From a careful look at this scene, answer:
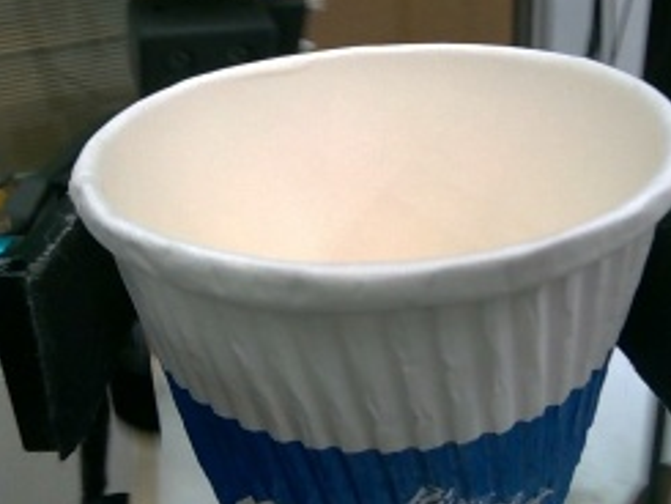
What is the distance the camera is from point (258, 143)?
0.10m

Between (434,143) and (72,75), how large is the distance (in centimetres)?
243.4

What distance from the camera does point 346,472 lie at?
0.07 meters

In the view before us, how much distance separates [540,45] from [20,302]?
206.7cm

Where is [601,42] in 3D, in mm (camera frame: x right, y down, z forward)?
(563, -446, 1259)

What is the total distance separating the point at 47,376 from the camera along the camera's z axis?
76 millimetres

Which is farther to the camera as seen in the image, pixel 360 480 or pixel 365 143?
pixel 365 143

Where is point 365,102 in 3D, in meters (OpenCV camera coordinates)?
(0.005, -0.027, 0.105)

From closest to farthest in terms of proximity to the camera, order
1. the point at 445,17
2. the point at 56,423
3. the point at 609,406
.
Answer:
the point at 56,423
the point at 609,406
the point at 445,17

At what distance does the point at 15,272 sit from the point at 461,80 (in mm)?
76

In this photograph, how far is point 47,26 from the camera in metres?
2.11

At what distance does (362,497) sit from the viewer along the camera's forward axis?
0.07 metres

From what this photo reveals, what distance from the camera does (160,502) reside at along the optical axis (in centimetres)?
27.9

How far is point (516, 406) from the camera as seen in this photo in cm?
6.5

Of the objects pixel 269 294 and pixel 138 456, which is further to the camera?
pixel 138 456

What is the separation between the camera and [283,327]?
0.06 meters

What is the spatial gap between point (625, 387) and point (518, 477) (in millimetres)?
271

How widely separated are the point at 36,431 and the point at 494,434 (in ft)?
0.19

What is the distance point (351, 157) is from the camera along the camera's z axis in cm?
10.8

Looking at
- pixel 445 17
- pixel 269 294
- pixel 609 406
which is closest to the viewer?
pixel 269 294

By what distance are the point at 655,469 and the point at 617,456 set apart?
62 mm

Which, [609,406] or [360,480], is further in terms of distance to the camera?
[609,406]

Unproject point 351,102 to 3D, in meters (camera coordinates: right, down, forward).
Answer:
(0.003, -0.027, 0.105)
